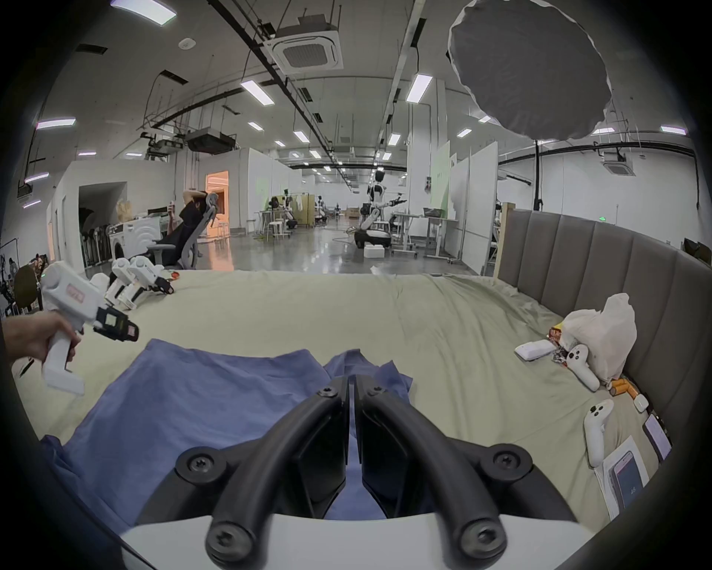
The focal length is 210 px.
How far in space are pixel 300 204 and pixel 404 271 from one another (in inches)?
198.25

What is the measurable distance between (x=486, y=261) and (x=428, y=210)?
1.547 meters

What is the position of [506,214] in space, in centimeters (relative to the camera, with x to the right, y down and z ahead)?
(70.4, -33.5, 79.1)

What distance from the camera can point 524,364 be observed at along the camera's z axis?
335mm

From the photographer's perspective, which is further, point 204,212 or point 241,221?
point 241,221

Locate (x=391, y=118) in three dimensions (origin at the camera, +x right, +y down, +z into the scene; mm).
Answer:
(1083, -5177, 5130)

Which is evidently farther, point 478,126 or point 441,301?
point 478,126

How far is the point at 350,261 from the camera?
10.227 ft

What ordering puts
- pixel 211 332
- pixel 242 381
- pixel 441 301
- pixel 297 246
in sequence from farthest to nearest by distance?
pixel 297 246 → pixel 441 301 → pixel 211 332 → pixel 242 381

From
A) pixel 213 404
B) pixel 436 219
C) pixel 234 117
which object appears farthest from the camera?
pixel 234 117

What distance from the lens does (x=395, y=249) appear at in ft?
12.513

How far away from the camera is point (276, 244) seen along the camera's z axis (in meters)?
4.420

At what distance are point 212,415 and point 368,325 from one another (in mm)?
379

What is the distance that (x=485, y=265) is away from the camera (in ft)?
7.475

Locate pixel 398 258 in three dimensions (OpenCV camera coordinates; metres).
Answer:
(0.689, -0.445, 3.386)

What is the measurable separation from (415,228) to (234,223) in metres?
5.408

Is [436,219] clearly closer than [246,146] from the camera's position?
Yes

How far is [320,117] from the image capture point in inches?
224.33

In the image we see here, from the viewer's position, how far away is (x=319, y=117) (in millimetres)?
5666

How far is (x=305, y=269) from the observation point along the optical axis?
278.0 centimetres

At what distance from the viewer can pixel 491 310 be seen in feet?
1.852

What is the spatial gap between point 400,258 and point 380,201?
1.208 metres

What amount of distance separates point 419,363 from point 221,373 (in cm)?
36.6
